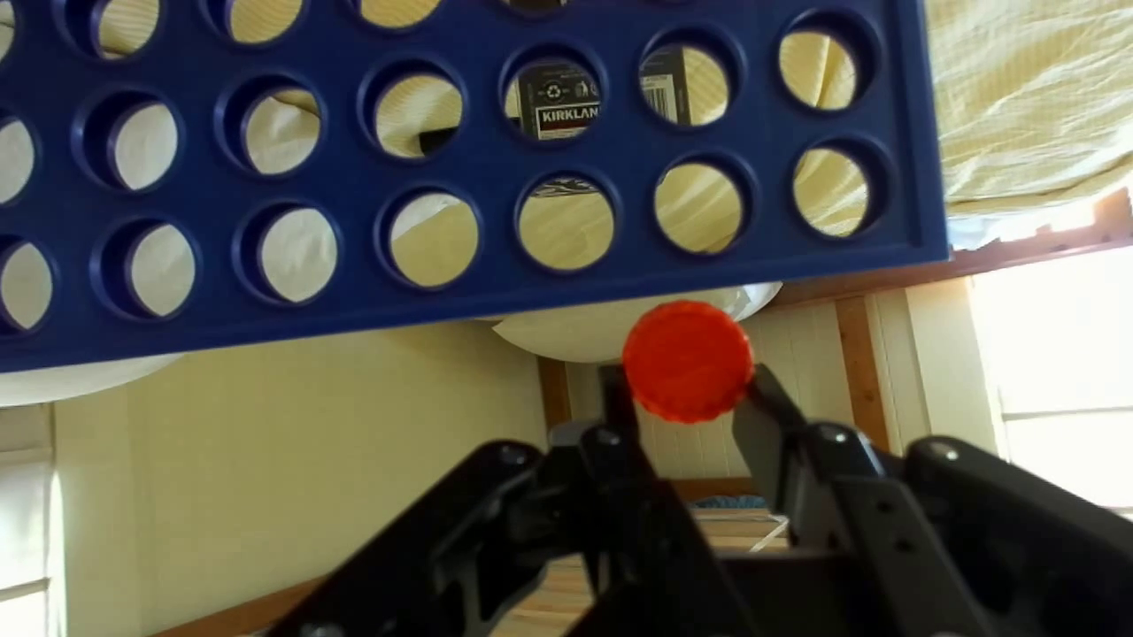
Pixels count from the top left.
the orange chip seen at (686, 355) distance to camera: 15.5 centimetres
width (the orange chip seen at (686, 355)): 3.0 centimetres
